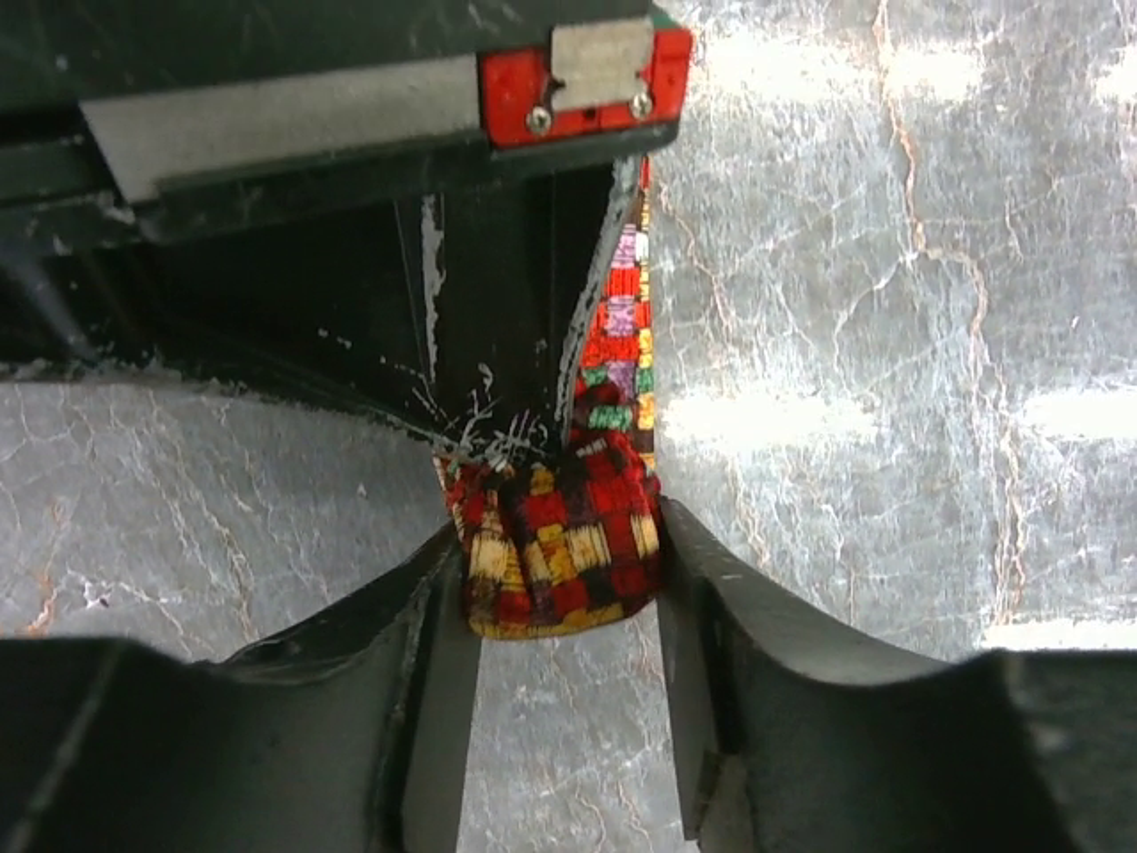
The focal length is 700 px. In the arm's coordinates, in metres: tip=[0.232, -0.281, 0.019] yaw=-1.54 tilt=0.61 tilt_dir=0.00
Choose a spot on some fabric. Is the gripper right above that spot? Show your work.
Fabric: at (558, 534)
Going straight down, the gripper lands at: (570, 516)
Error right in the picture ≈ -0.003 m
Error up in the picture ≈ 0.006 m (measured in the arm's xy plane; from this camera angle, the point appears below the landing spot)
Picture right, in the arm's axes = (cos(yaw), sin(yaw)) = (cos(-1.54), sin(-1.54)) = (0.031, -1.000)
Picture up, in the arm's axes = (-sin(yaw), cos(yaw)) = (1.000, 0.031)
Move = error right × picture right + error up × picture up = -0.003 × (0.031, -1.000) + 0.006 × (1.000, 0.031) = (0.006, 0.003) m
New position = tip + move = (0.232, -0.281) + (0.006, 0.003) = (0.238, -0.278) m
Length of the move = √(0.006² + 0.003²) = 0.007 m
Lined up (within 0.02 m)? 0.007 < 0.02, so yes
